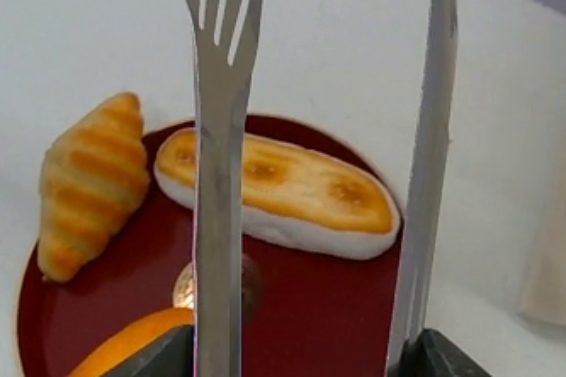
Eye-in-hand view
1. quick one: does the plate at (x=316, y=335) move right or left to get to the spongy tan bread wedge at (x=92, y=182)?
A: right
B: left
B
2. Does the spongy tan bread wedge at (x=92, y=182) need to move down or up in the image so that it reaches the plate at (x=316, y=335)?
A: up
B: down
B
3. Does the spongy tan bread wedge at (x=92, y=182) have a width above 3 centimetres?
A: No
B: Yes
B
